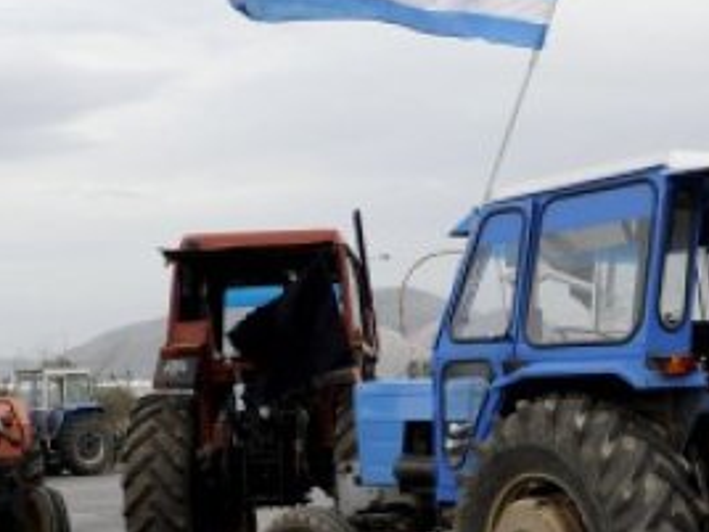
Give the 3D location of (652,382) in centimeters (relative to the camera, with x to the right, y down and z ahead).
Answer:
(130, 51, 669)

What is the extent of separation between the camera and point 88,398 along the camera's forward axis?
106ft

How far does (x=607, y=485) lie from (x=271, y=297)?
5.91 meters

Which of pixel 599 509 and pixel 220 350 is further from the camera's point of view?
pixel 220 350

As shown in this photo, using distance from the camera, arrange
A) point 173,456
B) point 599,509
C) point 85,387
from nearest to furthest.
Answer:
point 599,509 → point 173,456 → point 85,387

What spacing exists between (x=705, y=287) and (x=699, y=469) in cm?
100

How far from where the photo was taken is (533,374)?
724 centimetres

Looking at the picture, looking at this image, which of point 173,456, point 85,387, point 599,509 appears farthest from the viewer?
point 85,387

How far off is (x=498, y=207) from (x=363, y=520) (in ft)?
7.07

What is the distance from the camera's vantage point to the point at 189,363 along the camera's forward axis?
10.9 m

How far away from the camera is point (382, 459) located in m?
9.04

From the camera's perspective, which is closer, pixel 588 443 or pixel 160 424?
pixel 588 443

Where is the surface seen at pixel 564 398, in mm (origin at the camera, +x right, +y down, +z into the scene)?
(971, 609, 7104)

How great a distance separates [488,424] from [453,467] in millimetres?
511

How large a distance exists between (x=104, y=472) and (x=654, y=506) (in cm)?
2656

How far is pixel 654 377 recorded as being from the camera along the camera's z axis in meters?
6.73

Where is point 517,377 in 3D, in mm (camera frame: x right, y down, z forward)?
(771, 525, 7309)

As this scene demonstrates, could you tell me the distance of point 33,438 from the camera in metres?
13.0

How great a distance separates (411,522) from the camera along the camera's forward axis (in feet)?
29.0

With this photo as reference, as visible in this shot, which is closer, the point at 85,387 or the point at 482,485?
the point at 482,485

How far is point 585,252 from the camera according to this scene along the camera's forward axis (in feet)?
24.0

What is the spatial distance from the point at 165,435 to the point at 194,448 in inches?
10.1

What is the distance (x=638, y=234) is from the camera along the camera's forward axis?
22.9 feet
